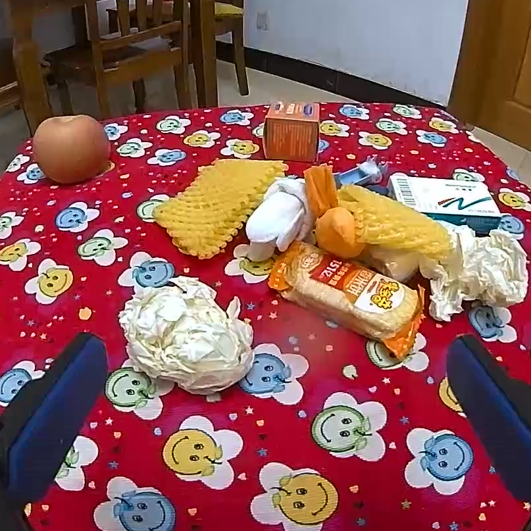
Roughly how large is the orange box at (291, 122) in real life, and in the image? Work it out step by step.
Actual size ≈ 5.4 cm
Endpoints: (290, 159), (292, 102)
Size in pixels = √((292 − 290)² + (159 − 102)²) = 57 px
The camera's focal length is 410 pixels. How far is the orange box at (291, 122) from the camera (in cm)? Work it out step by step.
Depth = focal length × actual size / size in pixels = 410 × 5.4 / 57 = 38.8 cm
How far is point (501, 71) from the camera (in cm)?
157.9
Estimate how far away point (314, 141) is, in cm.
36.5
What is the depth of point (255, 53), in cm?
220.9
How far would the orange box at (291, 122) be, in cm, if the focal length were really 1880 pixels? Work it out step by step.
Depth = focal length × actual size / size in pixels = 1880 × 5.4 / 57 = 178.1 cm
